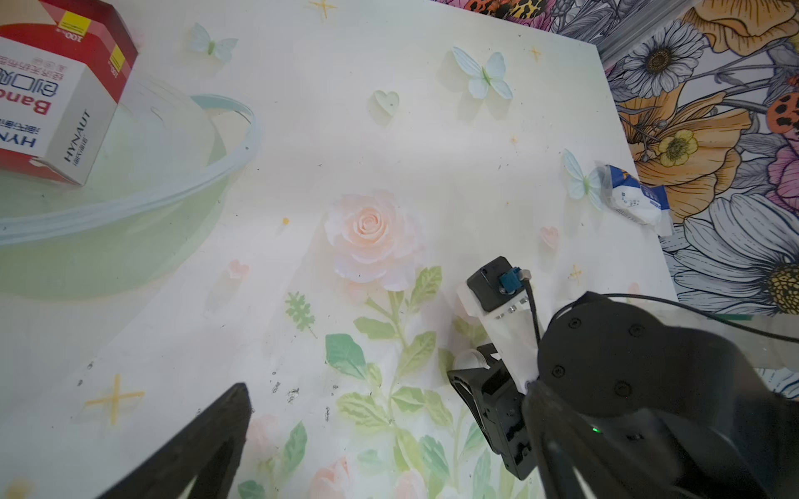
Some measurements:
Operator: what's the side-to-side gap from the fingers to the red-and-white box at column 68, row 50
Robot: Left by 23.8 cm.
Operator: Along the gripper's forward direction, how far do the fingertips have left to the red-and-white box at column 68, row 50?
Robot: 18.1 cm.
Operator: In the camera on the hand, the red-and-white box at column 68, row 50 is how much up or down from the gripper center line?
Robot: Up by 11.2 cm.
